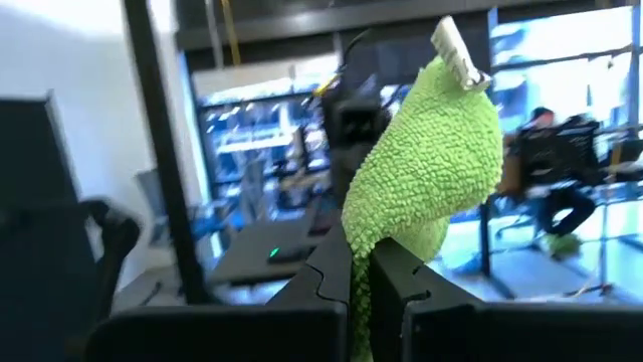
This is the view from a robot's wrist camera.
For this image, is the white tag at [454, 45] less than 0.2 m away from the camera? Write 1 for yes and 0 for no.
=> 1
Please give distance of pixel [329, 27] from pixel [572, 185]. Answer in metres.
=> 2.57
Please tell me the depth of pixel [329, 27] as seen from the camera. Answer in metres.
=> 3.33
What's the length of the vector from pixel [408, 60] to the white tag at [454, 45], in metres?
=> 3.60
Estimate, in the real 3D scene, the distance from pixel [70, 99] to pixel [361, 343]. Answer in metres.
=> 3.35
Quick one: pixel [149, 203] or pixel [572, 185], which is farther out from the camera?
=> pixel [149, 203]
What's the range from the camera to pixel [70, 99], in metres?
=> 2.61
